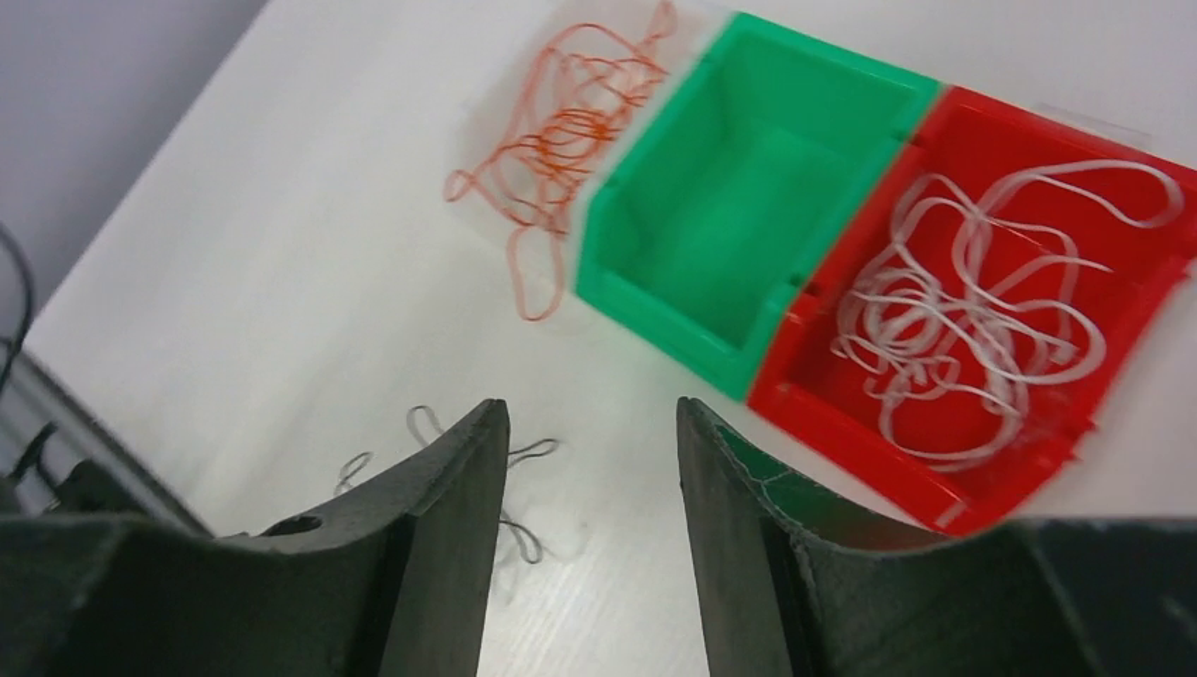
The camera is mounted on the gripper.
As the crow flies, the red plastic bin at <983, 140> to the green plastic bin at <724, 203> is 0.144 m.
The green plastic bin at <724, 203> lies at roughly 0.390 m from the camera.
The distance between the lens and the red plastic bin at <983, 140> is 0.289 m.
